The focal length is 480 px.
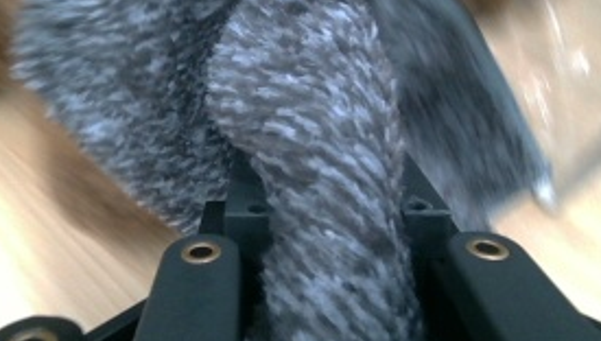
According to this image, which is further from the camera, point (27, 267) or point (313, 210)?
point (27, 267)

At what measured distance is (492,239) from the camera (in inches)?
2.93

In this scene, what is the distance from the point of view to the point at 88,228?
0.191 m

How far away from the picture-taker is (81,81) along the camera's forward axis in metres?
0.095

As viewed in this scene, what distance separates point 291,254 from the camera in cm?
7.4

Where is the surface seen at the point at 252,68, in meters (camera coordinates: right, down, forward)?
(-0.009, -0.018, 0.083)

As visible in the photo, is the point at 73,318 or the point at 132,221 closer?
the point at 73,318

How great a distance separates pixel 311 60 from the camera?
82 millimetres

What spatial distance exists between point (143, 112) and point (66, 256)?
0.114 m

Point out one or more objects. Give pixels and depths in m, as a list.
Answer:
- wool (296,75): 0.082 m

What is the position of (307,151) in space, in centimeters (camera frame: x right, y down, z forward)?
(0.1, -0.3, 7.8)

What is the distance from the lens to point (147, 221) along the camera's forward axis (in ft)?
0.646

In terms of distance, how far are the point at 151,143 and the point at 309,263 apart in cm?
5.1

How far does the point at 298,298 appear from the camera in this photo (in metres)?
0.071

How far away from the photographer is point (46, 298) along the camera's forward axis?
0.176 m

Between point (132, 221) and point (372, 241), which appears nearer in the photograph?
point (372, 241)

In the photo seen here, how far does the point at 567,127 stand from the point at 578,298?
9.3 cm

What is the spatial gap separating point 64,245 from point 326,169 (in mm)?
150
